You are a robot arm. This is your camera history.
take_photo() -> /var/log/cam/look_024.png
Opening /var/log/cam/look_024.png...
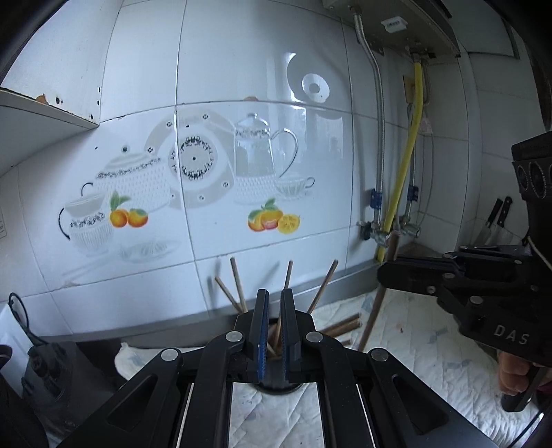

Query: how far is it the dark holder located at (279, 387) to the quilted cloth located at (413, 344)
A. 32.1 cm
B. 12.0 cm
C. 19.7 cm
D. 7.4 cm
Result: A
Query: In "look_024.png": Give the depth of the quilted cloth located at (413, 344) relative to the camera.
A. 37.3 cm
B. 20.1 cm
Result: A
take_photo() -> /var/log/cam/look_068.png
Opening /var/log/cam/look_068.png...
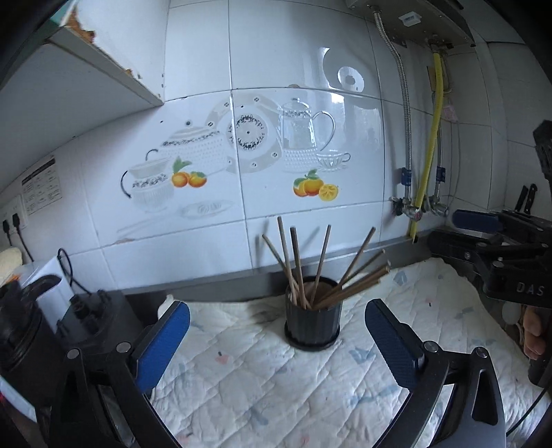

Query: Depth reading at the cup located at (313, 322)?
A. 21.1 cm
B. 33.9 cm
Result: B
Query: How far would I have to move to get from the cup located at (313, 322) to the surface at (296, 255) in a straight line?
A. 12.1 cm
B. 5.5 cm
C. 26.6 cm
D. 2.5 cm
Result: A
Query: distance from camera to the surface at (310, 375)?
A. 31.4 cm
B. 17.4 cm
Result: A
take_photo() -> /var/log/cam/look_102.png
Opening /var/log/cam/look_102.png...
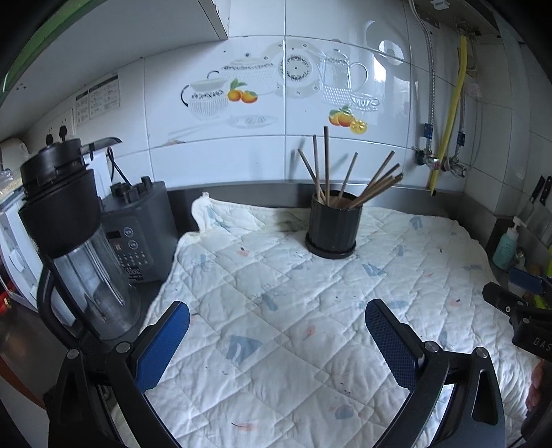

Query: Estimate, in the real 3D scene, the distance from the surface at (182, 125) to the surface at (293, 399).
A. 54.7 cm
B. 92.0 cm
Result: A
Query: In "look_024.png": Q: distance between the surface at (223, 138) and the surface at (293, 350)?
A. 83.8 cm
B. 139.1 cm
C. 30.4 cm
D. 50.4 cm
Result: C
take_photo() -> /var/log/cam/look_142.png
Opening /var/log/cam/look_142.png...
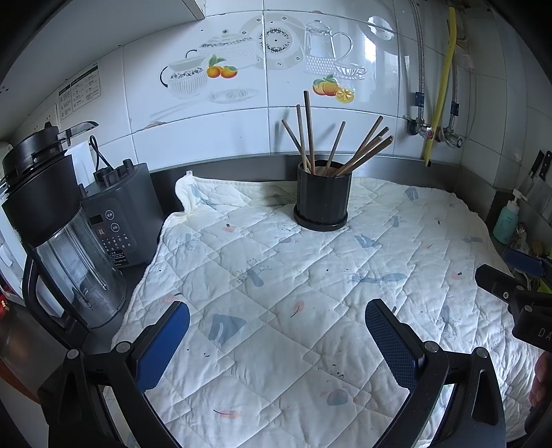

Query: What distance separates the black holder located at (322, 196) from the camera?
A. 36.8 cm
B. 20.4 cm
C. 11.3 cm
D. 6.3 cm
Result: A
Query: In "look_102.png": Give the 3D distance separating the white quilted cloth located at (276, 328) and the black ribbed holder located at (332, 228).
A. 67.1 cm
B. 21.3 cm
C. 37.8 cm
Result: B
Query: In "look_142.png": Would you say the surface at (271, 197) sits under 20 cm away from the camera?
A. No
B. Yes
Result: A
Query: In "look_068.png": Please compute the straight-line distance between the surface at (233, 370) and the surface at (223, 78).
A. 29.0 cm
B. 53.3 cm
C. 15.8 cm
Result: B
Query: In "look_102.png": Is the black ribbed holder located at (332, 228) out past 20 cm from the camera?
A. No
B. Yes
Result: B
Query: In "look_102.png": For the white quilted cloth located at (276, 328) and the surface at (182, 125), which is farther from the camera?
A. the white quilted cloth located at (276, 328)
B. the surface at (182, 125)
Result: B
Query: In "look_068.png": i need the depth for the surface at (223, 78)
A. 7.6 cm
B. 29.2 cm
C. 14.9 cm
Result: B
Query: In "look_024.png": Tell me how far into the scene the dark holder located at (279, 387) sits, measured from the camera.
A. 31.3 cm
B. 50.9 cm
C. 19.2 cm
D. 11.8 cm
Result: A
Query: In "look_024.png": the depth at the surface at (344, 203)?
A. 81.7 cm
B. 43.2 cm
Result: B
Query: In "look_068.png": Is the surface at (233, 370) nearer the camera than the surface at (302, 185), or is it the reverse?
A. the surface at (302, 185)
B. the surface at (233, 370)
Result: B
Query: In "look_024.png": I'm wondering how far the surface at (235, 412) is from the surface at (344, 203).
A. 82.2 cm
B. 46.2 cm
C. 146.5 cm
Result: B
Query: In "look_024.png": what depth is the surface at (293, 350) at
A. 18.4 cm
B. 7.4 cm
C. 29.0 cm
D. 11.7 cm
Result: B
